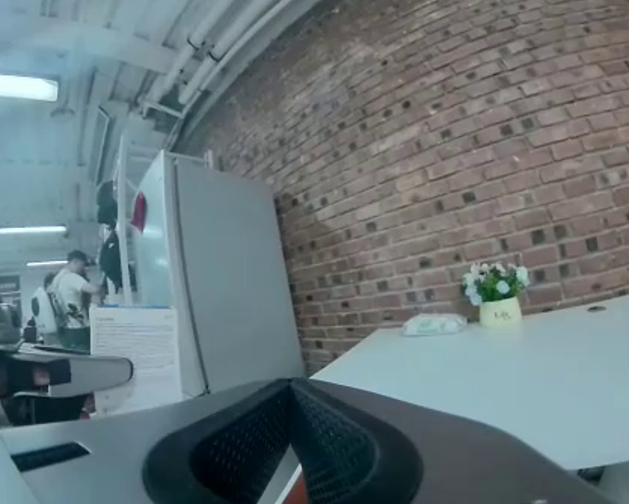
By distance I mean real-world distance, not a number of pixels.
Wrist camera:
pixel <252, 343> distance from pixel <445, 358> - 646 millimeters.
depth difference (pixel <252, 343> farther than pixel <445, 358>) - 332 millimeters.
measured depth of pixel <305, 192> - 1052 millimeters.
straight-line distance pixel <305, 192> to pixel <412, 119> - 545 millimeters.
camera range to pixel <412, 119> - 759 millimeters.
